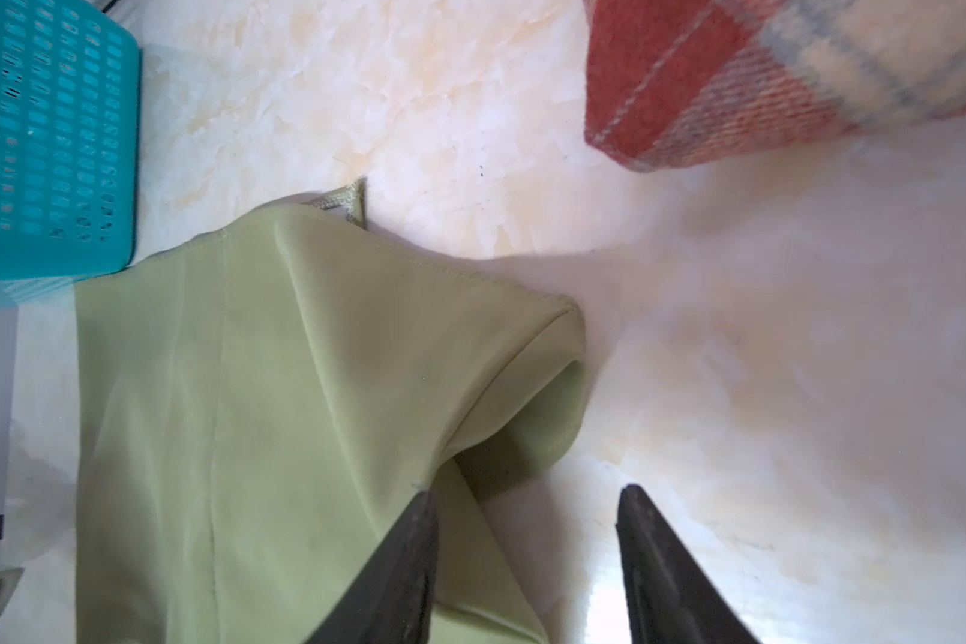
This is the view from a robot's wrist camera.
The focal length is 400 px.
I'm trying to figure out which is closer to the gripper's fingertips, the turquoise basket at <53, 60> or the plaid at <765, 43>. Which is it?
plaid
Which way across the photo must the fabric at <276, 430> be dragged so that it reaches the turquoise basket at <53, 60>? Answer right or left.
left
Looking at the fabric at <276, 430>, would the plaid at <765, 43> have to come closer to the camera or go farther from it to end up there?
farther
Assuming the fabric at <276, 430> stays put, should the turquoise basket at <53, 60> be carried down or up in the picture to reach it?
down
